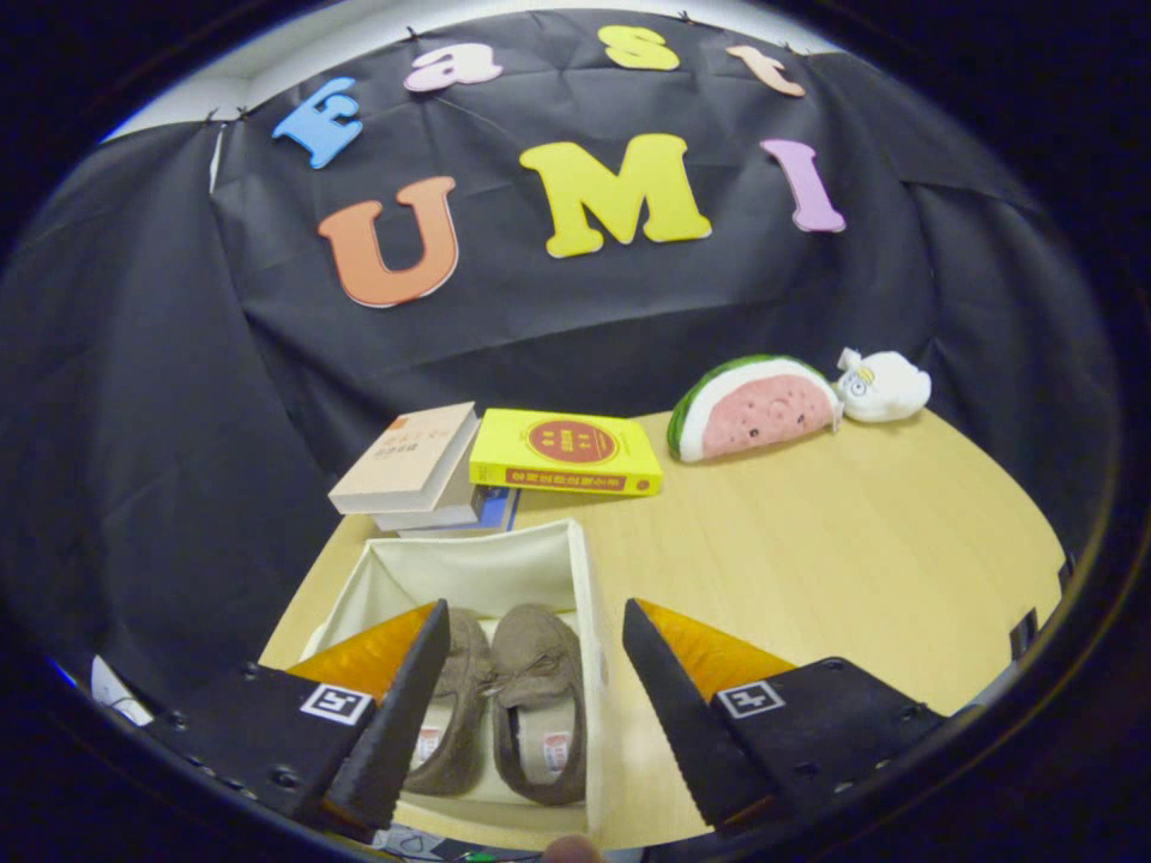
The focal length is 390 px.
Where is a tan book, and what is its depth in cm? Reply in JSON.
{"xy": [393, 481], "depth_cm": 49.7}
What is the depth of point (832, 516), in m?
0.38
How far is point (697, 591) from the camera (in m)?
0.34
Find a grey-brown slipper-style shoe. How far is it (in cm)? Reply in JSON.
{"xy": [468, 681], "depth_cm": 25.1}
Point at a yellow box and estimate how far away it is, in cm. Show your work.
Position in the image: (585, 453)
Endpoints: (472, 445), (656, 459)
Apparent size = √((656 - 472)² + (459 - 445)²) = 185 px
Actual size ≈ 26.1 cm
Depth = focal length × actual size / apparent size = 390 × 26.1 / 185 = 55.0 cm
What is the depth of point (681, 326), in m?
0.76
